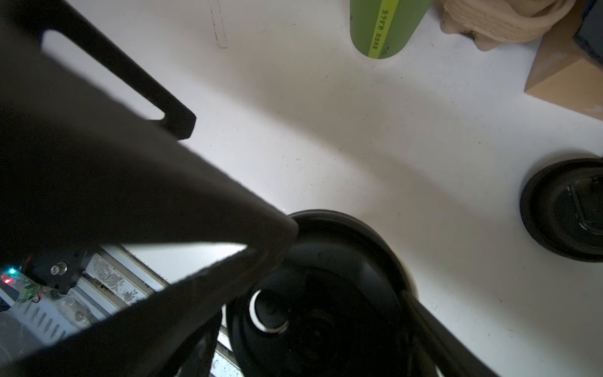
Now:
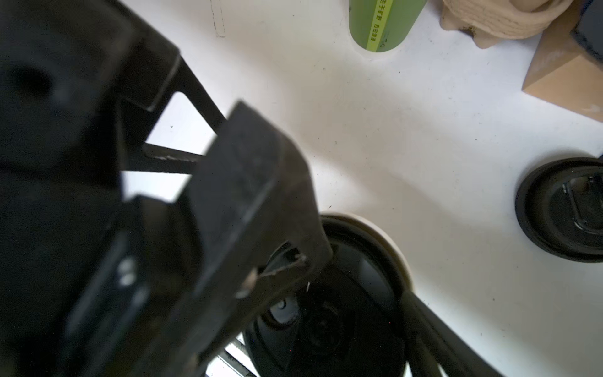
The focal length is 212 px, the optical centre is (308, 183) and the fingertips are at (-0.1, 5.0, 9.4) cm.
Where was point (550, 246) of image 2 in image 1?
[555, 247]
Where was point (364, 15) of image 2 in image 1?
[365, 24]
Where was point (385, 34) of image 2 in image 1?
[387, 42]
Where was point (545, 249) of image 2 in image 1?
[549, 249]
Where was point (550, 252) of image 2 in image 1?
[554, 252]
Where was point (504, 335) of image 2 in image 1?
[512, 334]
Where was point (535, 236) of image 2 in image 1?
[540, 236]
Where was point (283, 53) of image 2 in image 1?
[285, 63]
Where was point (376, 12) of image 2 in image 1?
[378, 22]
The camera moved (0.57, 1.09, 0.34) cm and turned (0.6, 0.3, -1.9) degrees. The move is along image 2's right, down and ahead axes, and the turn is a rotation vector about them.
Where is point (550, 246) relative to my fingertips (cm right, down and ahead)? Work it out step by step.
Same point in image 1: (555, 247)
Lens distortion: small
With the camera's turn undone = (555, 247) rotated by (-0.6, -0.3, 1.9) degrees = (551, 257)
Shift in y = 257 - 246 = 11 px
Pixels from centre = 257 - 183 = 74 px
Depth = (focal length * move down - pixels from centre * move ahead) / shift = (212 * 1.09 - 74 * 0.34) / 11 = (231.08 - 25.16) / 11 = 205.92 / 11 = 18.7 cm
Right of the camera: about 21.4 cm
Down from the camera: about 5.3 cm
From the fingertips = (right, down, depth) - fingertips = (21.4, 5.3, 18.7) - (-0.1, 5.0, 9.4) = (21.5, 0.3, 9.3) cm
Between the fingers? no
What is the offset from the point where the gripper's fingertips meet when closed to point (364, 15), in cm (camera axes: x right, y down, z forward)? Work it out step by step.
Same point in image 1: (365, 24)
Lens distortion: small
With the camera's turn undone = (365, 24) rotated by (-0.6, -0.3, 1.9) degrees = (369, 30)
Shift in y = 30 - 15 = 15 px
Pixels from centre = 30 - 183 = -153 px
Depth = (focal length * move down - pixels from centre * move ahead) / shift = (212 * 1.09 - (-153) * 0.34) / 15 = (231.08 - (-52.02)) / 15 = 283.1 / 15 = 18.9 cm
Right of the camera: about 4.9 cm
Down from the camera: about -14.0 cm
From the fingertips = (right, down, depth) - fingertips = (4.9, -14.0, 18.9) - (-0.1, 5.0, 9.4) = (5.0, -19.0, 9.5) cm
Between the fingers? no
